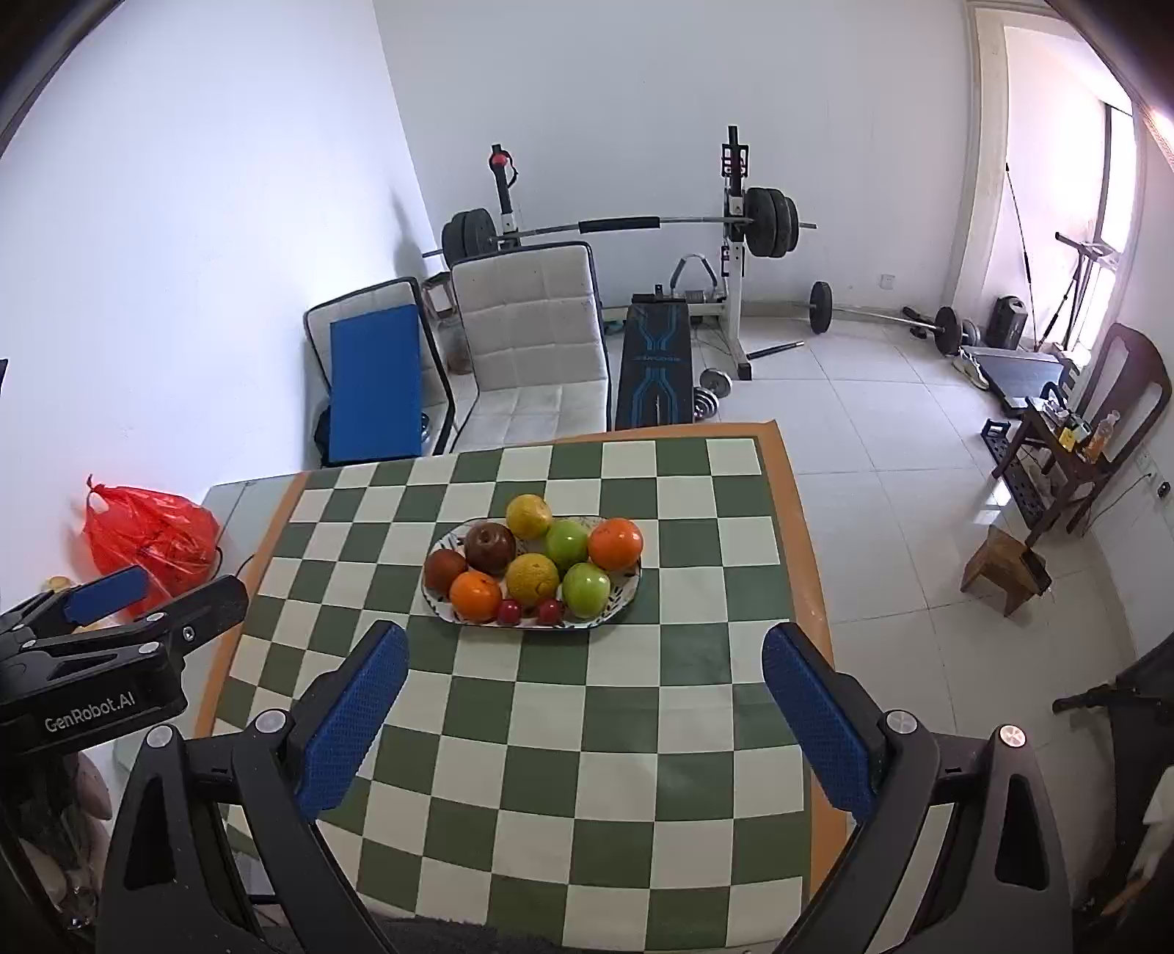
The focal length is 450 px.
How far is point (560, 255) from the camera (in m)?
1.044
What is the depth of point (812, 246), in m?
1.877
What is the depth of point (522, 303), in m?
1.142
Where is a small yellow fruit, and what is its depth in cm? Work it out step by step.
Location: (527, 514)
Edge pixels: (519, 495), (537, 537)
Span in the image = √((537 - 519)² + (537 - 495)²) = 46 px
Actual span ≈ 5.5 cm
Depth = focal length · actual span / span in the image = 450 · 5.5 / 46 = 53.8 cm
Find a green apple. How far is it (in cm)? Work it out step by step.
Location: (585, 584)
Edge pixels: (572, 612), (598, 567)
Span in the image = √((598 - 572)² + (612 - 567)²) = 52 px
Actual span ≈ 5.6 cm
Depth = focal length · actual span / span in the image = 450 · 5.6 / 52 = 48.5 cm
